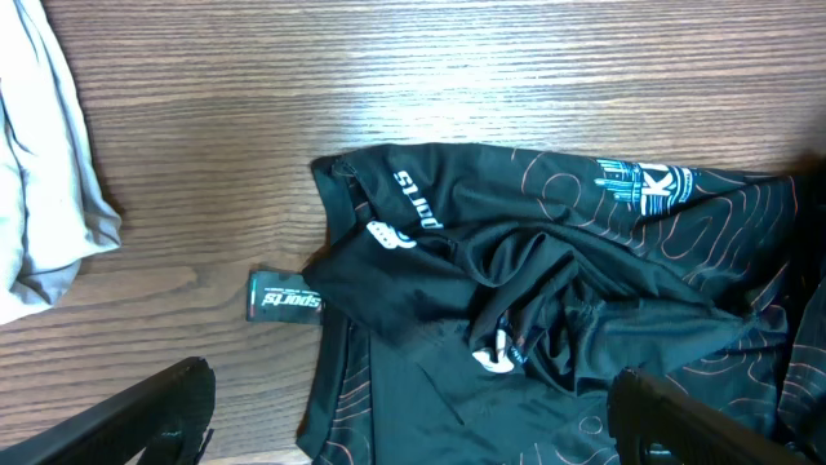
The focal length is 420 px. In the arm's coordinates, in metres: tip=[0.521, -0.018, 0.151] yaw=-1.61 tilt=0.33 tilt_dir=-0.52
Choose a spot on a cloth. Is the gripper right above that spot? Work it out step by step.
Cloth: at (58, 218)
Spot straight below the gripper: (371, 252)
Offset right in the image: about -0.143 m
Offset up in the image: about 0.024 m
Image right, in the arm's axes = (cos(yaw), sin(yaw)) = (cos(-1.61), sin(-1.61)) = (-0.039, -0.999)
Image up, in the arm's axes = (-sin(yaw), cos(yaw)) = (0.999, -0.039)
Move = offset right * image right + offset up * image up = -0.143 * (-0.039, -0.999) + 0.024 * (0.999, -0.039) = (0.030, 0.142) m
Target = tip + move = (0.521, -0.018) + (0.030, 0.142) = (0.551, 0.124) m
Length of the move = sqrt(0.030^2 + 0.142^2) = 0.145 m
Lined up (within 0.02 m)? 0.145 >= 0.02, so no
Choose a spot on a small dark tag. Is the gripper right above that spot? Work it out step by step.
Small dark tag: at (285, 302)
Spot straight below the gripper: (371, 252)
Offset right in the image: about -0.050 m
Offset up in the image: about -0.030 m
Image right, in the arm's axes = (cos(yaw), sin(yaw)) = (cos(-1.61), sin(-1.61)) = (-0.039, -0.999)
Image up, in the arm's axes = (-sin(yaw), cos(yaw)) = (0.999, -0.039)
Move = offset right * image right + offset up * image up = -0.050 * (-0.039, -0.999) + (-0.030) * (0.999, -0.039) = (-0.028, 0.051) m
Target = tip + move = (0.521, -0.018) + (-0.028, 0.051) = (0.493, 0.033) m
Length of the move = sqrt((-0.028)^2 + 0.051^2) = 0.058 m
Lined up (within 0.02 m)? 0.058 >= 0.02, so no
